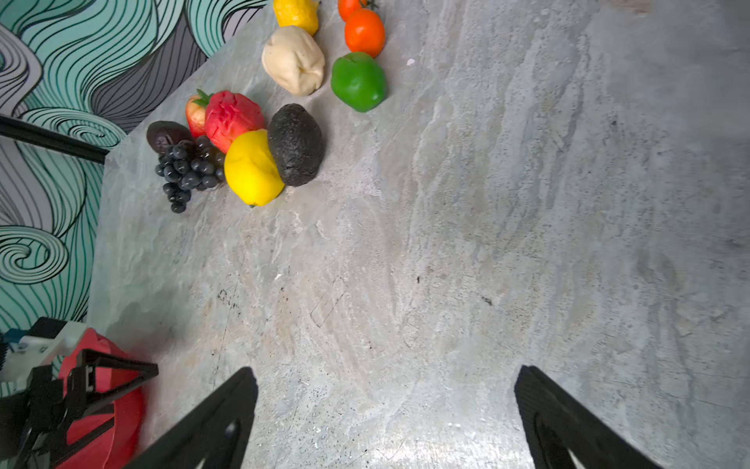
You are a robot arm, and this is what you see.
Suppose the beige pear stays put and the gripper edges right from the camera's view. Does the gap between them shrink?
No
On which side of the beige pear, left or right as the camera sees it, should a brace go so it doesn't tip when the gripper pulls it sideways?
Right
